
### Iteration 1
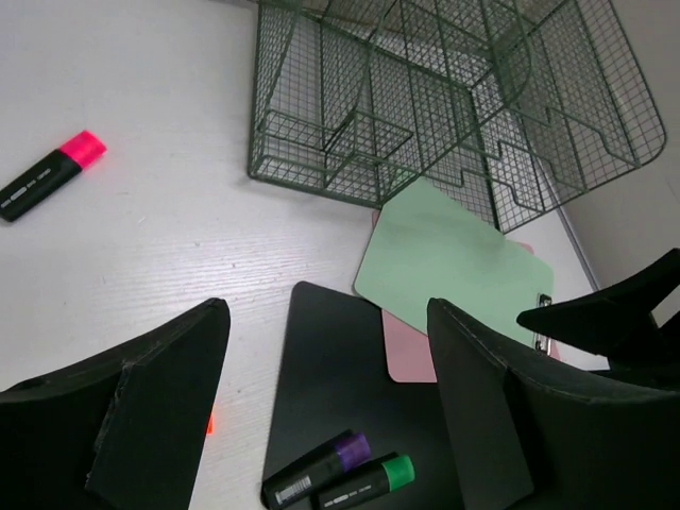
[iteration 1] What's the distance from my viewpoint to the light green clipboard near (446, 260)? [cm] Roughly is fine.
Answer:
Approximately 56 centimetres
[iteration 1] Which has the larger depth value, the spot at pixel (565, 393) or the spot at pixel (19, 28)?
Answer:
The spot at pixel (19, 28)

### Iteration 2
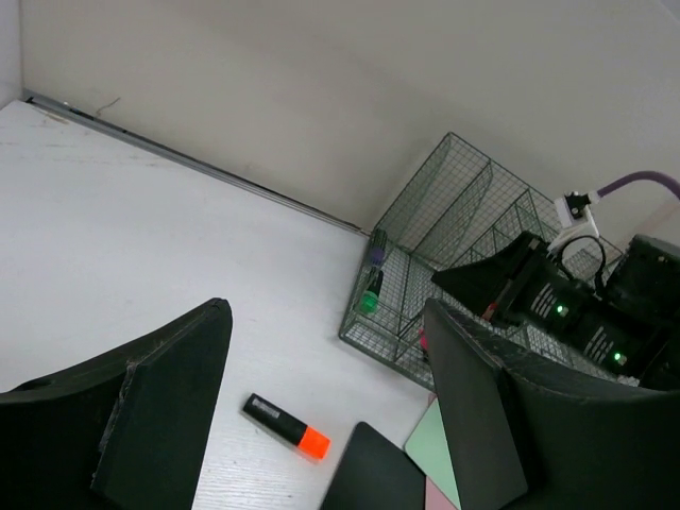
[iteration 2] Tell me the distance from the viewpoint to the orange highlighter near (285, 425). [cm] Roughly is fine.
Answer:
Approximately 45 centimetres
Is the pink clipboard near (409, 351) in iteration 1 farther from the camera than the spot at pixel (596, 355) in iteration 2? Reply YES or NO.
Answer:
YES
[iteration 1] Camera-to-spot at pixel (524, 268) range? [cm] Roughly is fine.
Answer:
Approximately 64 centimetres
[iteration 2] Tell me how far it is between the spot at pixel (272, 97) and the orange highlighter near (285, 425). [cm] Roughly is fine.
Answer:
Approximately 49 centimetres
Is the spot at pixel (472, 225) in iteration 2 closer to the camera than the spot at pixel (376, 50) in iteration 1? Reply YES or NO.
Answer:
NO
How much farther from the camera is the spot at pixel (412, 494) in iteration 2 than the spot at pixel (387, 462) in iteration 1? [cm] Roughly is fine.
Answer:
8 centimetres
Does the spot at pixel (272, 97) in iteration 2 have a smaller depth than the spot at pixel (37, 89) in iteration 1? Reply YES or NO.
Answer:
NO
